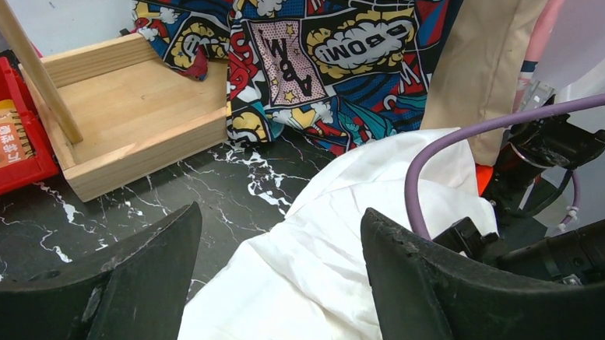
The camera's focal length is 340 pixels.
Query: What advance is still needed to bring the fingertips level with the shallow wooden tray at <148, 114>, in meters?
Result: 0.310 m
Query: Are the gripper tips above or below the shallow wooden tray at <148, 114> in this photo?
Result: below
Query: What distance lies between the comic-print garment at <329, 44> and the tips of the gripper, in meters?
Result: 0.378 m
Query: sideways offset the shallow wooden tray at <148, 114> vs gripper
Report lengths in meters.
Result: 0.204 m left
